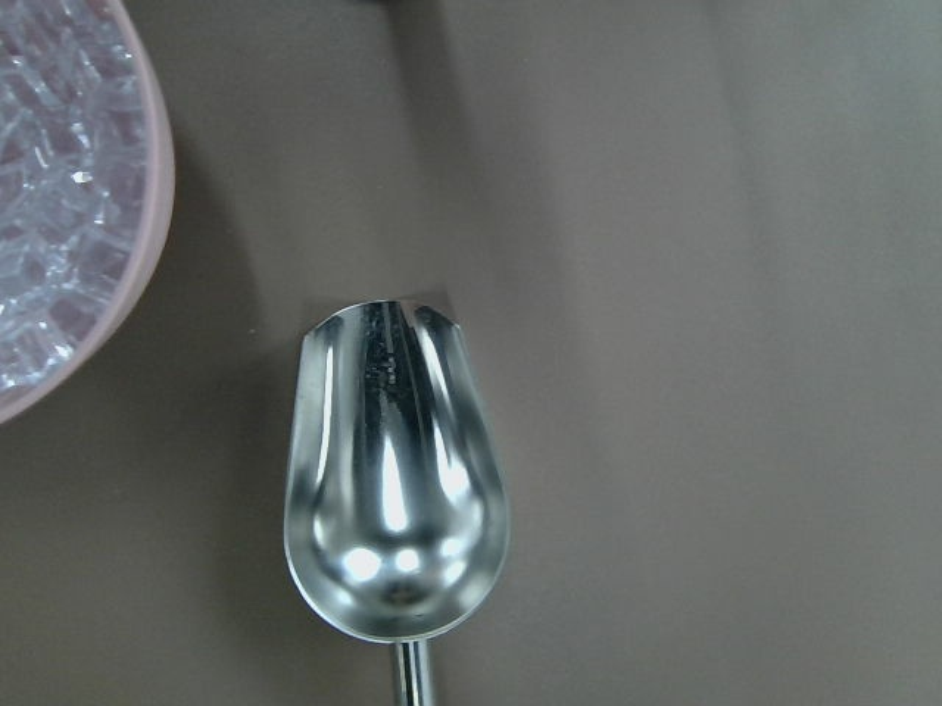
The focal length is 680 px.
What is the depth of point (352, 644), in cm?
34.1
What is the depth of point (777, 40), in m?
0.320
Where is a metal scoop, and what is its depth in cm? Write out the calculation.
Pixel: (398, 500)
Opposite edges: (286, 503), (507, 503)
Size in the image = 507 - 286 = 221 px
Actual size ~ 9.6 cm
Depth = focal length * actual size / size in the image = 680 * 9.6 / 221 = 29.5 cm
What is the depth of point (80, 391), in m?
0.314
